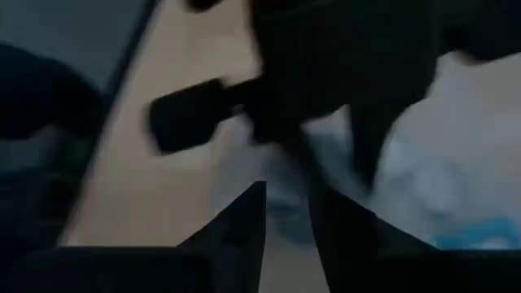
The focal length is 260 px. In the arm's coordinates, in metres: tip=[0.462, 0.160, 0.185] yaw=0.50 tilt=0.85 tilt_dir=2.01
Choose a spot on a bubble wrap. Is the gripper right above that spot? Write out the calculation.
Bubble wrap: at (286, 213)
Spot straight below the gripper: (260, 247)
Gap right in the picture ≈ 0.027 m
Gap up in the picture ≈ 0.033 m
Picture right, in the arm's axes = (cos(yaw), sin(yaw)) = (cos(0.50), sin(0.50)) = (0.878, 0.479)
Picture up, in the arm's axes = (-sin(yaw), cos(yaw)) = (-0.479, 0.878)
Move = gap right * picture right + gap up * picture up = 0.027 * (0.878, 0.479) + 0.033 * (-0.479, 0.878) = (0.008, 0.042) m
Target = tip + move = (0.462, 0.160) + (0.008, 0.042) = (0.470, 0.202) m
Length of the move = sqrt(0.008^2 + 0.042^2) = 0.043 m
Lined up (within 0.02 m)? 0.043 >= 0.02, so no
